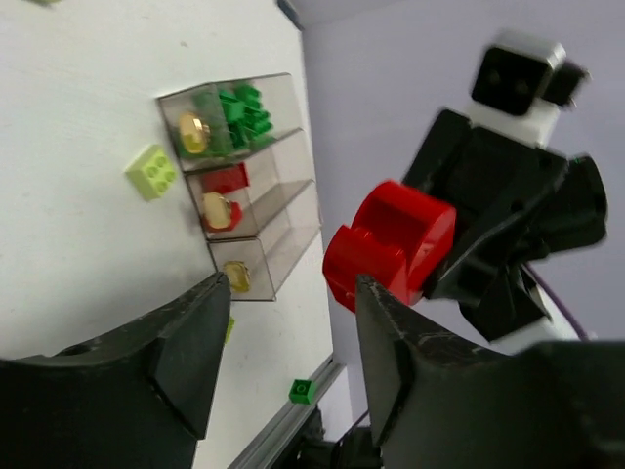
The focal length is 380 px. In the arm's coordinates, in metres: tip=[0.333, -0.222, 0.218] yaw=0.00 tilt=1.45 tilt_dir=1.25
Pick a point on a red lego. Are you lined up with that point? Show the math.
Red lego: at (391, 245)
Where the gripper would land if lowered straight down: left of the image
Offset right in the image ≈ 0.017 m
Offset up in the image ≈ 0.016 m
Image right, in the arm's axes = (cos(yaw), sin(yaw)) = (cos(0.00), sin(0.00)) = (1.000, 0.000)
Image up, in the arm's axes = (-sin(yaw), cos(yaw)) = (0.000, 1.000)
Move = offset right × image right + offset up × image up = 0.017 × (1.000, 0.000) + 0.016 × (0.000, 1.000) = (0.017, 0.016) m
New position = tip + move = (0.333, -0.222) + (0.017, 0.016) = (0.350, -0.206) m
Distance to move = √(0.017² + 0.016²) = 0.023 m
Lined up (within 0.02 m)? 0.023 ≥ 0.02, so no
